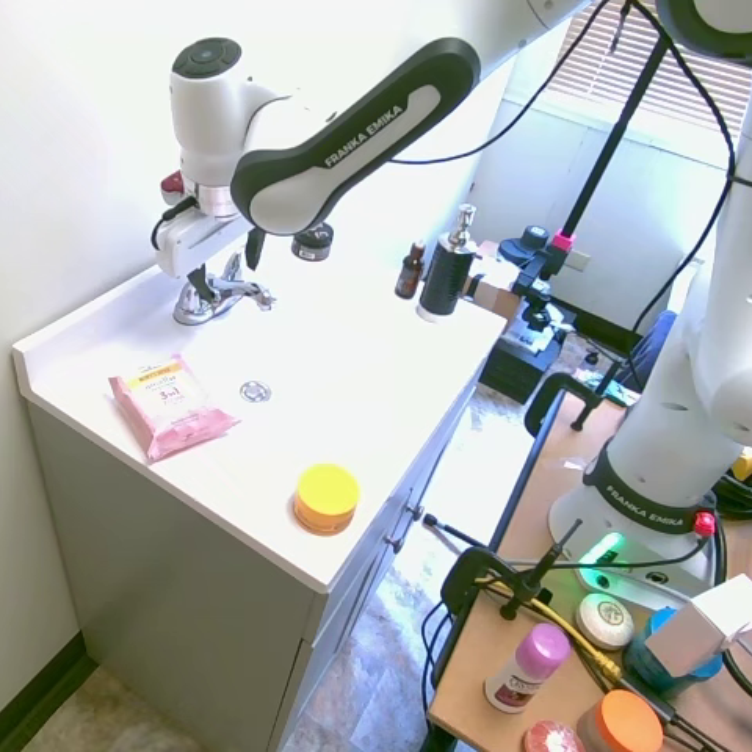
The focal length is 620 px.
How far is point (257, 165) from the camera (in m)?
0.58
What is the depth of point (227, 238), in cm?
79.9
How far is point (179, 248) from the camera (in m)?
0.74
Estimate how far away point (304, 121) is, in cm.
60.8
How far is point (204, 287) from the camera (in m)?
0.85
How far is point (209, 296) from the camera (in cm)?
87.3
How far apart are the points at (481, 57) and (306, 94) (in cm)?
18.8
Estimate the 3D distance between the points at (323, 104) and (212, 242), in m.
0.23
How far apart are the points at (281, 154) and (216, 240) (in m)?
0.23
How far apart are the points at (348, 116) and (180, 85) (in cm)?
18.2
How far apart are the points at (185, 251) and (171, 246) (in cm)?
2.7
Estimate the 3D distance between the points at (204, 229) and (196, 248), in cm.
2.5
